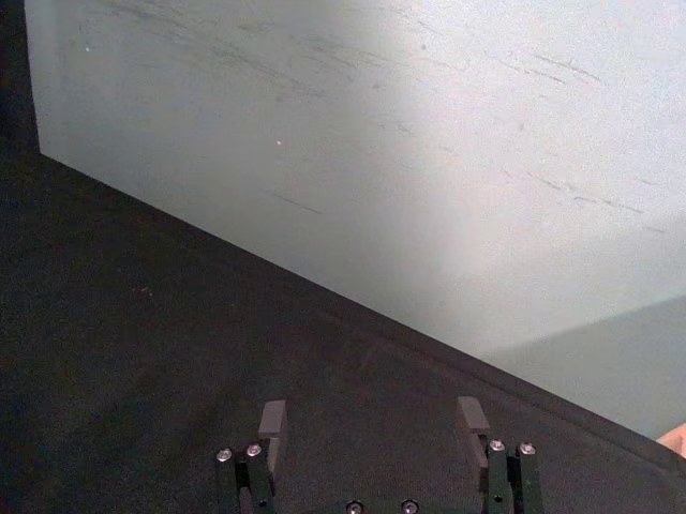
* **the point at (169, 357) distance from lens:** 29.4 cm
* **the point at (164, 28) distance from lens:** 69.3 cm
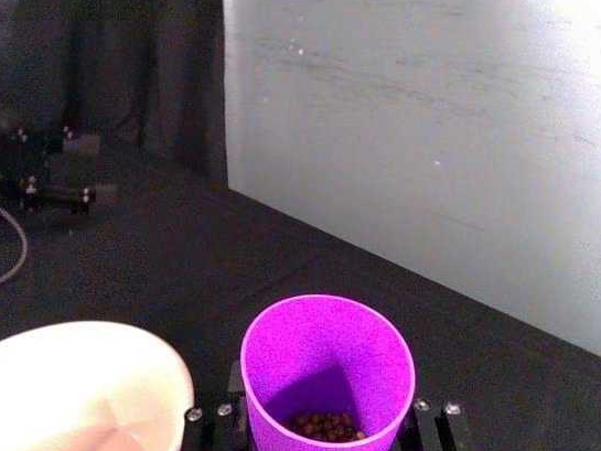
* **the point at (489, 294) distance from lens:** 76.7 cm
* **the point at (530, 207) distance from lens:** 67.7 cm
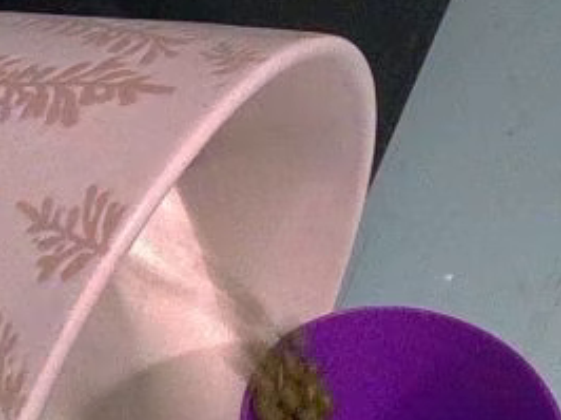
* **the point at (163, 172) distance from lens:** 10.1 cm
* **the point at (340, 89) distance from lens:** 16.4 cm
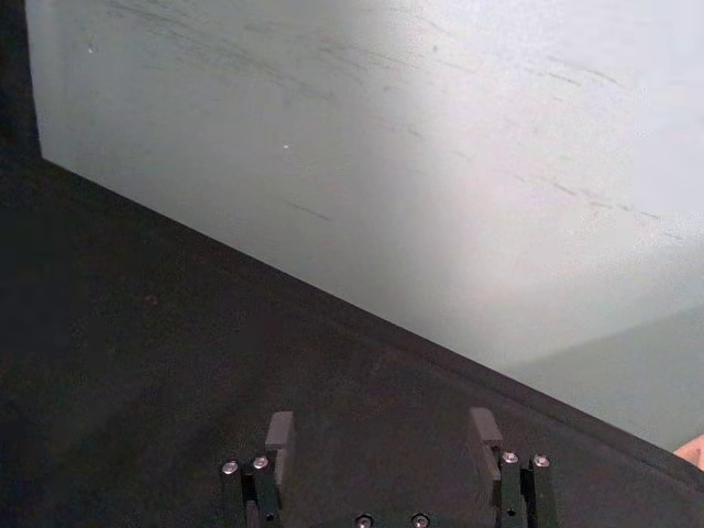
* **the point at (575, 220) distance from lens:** 60.6 cm
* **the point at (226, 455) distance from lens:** 24.9 cm
